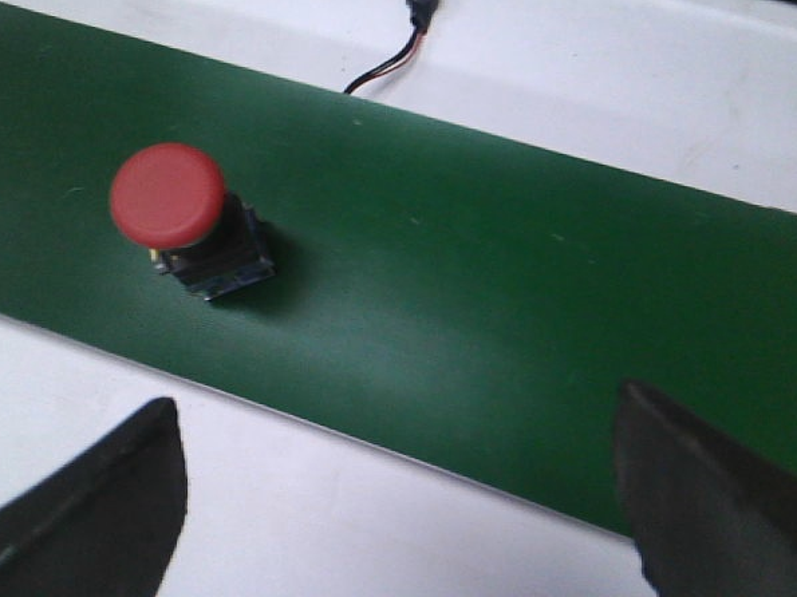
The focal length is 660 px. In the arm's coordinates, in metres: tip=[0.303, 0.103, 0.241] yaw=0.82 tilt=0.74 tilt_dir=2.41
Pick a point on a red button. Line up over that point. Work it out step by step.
Red button: pixel (168, 194)
Spot straight below the gripper: (414, 494)
Error right in the image ≈ -0.076 m
Error up in the image ≈ 0.084 m
Image right, in the arm's axes = (cos(yaw), sin(yaw)) = (cos(0.82), sin(0.82)) = (0.682, 0.731)
Image up, in the arm's axes = (-sin(yaw), cos(yaw)) = (-0.731, 0.682)
Move = error right × image right + error up × image up = -0.076 × (0.682, 0.731) + 0.084 × (-0.731, 0.682) = (-0.113, 0.002) m
Goal = tip + move = (0.303, 0.103) + (-0.113, 0.002) = (0.190, 0.105) m
Length of the move = √((-0.113)² + 0.002²) = 0.113 m
Already lined up (within 0.02 m)? 0.113 ≥ 0.02, so no
